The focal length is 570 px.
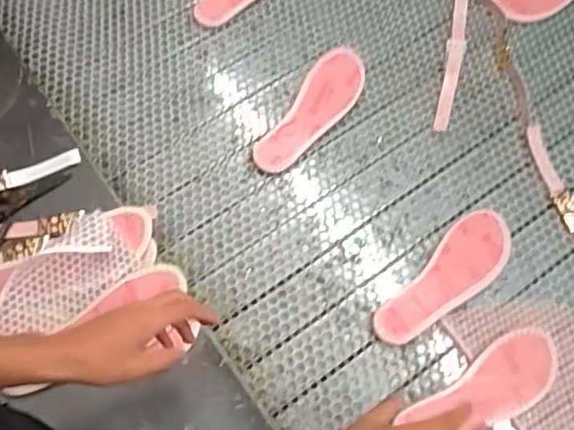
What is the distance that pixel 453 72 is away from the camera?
870 mm

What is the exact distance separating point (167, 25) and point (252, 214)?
13.80 inches

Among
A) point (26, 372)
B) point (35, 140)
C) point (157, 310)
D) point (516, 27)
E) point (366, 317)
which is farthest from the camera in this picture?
point (516, 27)

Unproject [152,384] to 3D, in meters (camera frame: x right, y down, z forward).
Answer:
(-0.159, 0.201, 0.663)

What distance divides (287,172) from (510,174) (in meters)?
0.31

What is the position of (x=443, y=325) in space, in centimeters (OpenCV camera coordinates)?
(19.9, 14.0, 71.8)

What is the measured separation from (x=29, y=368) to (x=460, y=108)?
66.9 cm

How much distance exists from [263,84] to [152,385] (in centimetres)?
47.0

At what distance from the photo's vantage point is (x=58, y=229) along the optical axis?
2.419ft

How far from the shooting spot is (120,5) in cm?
92.0

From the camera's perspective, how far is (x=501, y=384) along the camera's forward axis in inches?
26.41

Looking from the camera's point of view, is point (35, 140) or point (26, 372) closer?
point (26, 372)

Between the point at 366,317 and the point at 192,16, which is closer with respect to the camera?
the point at 366,317

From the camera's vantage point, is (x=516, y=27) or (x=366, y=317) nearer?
(x=366, y=317)

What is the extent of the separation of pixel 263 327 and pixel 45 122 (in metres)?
0.42

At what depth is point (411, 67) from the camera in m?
0.88

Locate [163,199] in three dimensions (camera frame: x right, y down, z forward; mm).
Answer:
(-171, -21, 783)

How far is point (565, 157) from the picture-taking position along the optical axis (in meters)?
0.81

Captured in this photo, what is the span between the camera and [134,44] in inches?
35.03

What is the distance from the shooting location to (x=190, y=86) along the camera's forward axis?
866 millimetres

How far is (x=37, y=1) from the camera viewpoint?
3.011ft

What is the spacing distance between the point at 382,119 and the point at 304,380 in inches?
15.64

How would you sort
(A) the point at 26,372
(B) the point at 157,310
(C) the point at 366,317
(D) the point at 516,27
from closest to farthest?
(A) the point at 26,372 → (B) the point at 157,310 → (C) the point at 366,317 → (D) the point at 516,27
